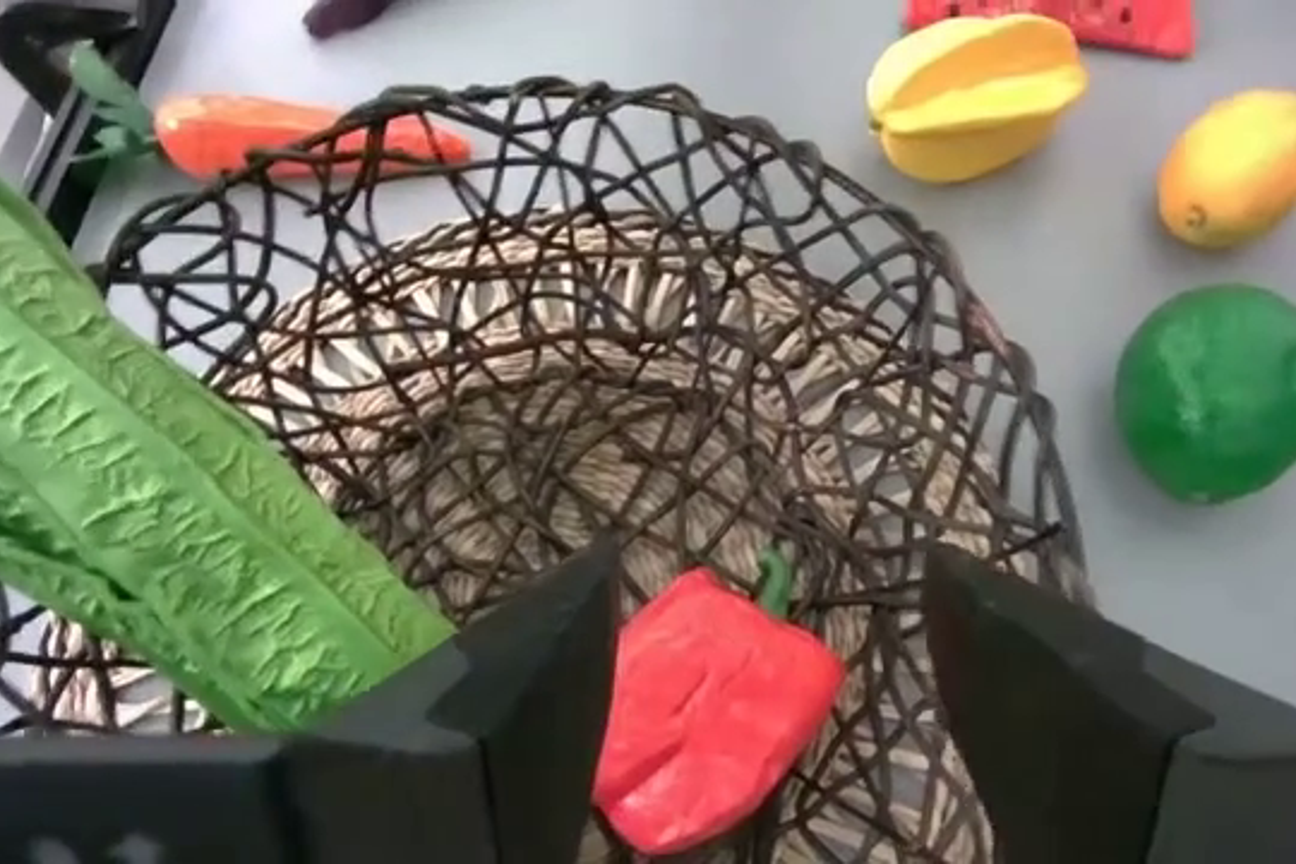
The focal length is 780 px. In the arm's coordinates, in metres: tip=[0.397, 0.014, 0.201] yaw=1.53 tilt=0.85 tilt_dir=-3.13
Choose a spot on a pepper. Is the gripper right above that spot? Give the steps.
Pepper: pixel (709, 706)
Spot straight below the gripper: (765, 721)
Offset right in the picture ≈ -0.016 m
Offset up in the picture ≈ 0.003 m
Picture right, in the arm's axes = (cos(yaw), sin(yaw)) = (cos(1.53), sin(1.53)) = (0.041, 0.999)
Picture up, in the arm's axes = (-sin(yaw), cos(yaw)) = (-0.999, 0.041)
Move = offset right × picture right + offset up × picture up = -0.016 × (0.041, 0.999) + 0.003 × (-0.999, 0.041) = (-0.004, -0.016) m
Target = tip + move = (0.397, 0.014) + (-0.004, -0.016) = (0.393, -0.002) m
Length of the move = √((-0.004)² + (-0.016)²) = 0.016 m
Lined up (within 0.02 m)? 0.016 < 0.02, so yes
